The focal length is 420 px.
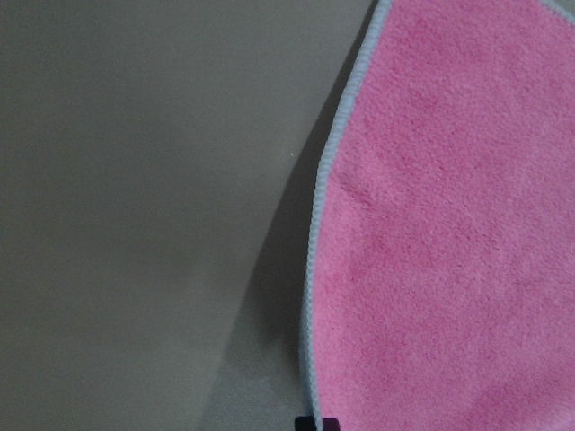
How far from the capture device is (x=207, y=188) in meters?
0.176

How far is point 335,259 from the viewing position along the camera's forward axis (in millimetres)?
186

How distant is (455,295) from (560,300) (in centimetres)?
6.7

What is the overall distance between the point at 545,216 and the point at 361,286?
108mm

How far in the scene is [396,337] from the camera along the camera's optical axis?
19.8cm

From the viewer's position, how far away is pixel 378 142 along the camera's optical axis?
0.191 metres

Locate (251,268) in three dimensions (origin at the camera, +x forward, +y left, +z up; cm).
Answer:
(18.3, 1.6, -2.2)

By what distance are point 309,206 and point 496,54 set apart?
0.119 meters

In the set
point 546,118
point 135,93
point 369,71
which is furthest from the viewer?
point 546,118

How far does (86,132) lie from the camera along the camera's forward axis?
16.4 cm

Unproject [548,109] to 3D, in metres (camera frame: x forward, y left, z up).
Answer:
(0.211, -0.133, 0.055)

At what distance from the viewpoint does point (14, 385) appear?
166 mm

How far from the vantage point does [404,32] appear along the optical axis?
0.624 ft

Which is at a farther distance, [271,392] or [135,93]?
[271,392]

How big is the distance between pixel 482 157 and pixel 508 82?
0.130 ft

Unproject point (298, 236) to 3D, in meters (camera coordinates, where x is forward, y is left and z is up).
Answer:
(0.187, -0.005, -0.009)

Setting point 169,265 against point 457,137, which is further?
point 457,137

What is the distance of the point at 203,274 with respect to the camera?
0.179 metres

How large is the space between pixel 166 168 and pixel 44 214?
0.050 metres

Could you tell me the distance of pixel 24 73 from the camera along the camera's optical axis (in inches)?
6.17

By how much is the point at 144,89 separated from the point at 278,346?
0.407ft

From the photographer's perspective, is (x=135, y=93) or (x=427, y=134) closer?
(x=135, y=93)

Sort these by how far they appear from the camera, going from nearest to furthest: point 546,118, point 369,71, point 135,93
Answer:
point 135,93 → point 369,71 → point 546,118
